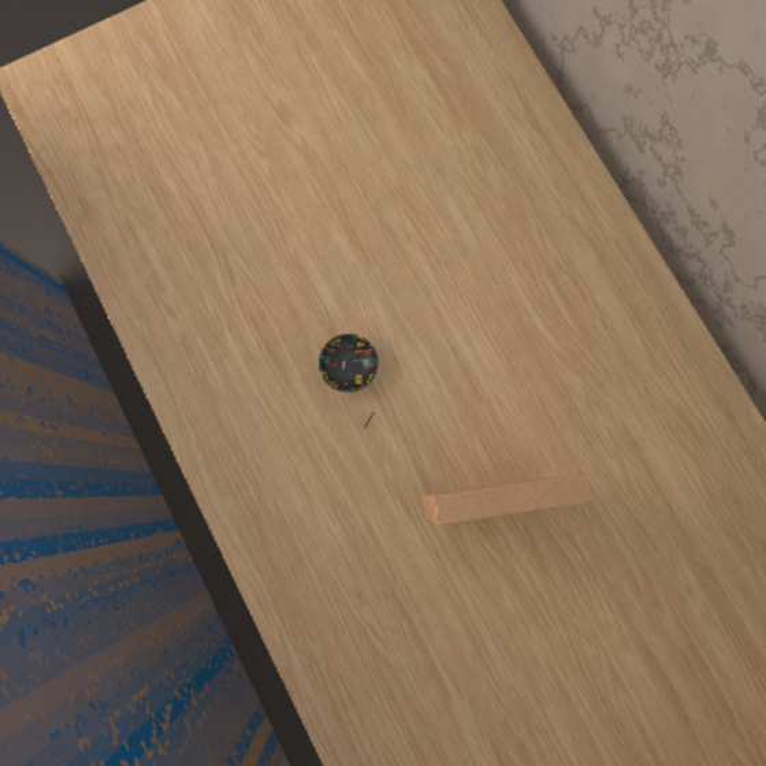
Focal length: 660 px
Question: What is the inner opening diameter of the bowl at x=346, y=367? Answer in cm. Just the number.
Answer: 7.6

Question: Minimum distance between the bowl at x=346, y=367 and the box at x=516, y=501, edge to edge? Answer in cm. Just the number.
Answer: 16.5

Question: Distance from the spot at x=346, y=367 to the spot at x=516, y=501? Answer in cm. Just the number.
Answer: 34.6

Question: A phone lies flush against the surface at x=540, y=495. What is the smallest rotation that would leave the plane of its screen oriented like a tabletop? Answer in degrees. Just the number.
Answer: 0

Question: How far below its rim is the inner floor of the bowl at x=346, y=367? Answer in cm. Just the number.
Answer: 1.8

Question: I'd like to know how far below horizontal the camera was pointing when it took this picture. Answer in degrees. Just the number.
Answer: 81

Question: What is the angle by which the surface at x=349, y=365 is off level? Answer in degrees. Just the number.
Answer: 0

